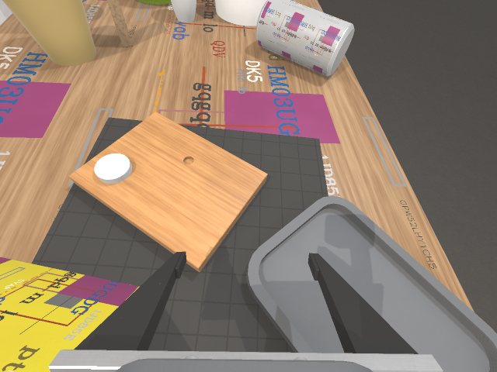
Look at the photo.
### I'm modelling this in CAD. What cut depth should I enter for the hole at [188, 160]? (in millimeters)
4

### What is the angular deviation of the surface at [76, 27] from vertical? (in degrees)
9

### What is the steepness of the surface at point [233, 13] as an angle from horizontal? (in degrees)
87

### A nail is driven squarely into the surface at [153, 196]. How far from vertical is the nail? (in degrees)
0

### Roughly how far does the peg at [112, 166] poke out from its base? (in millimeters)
6

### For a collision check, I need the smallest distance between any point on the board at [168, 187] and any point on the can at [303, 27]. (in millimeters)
191

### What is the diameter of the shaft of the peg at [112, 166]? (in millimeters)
29

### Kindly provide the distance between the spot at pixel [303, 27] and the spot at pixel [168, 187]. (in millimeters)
268

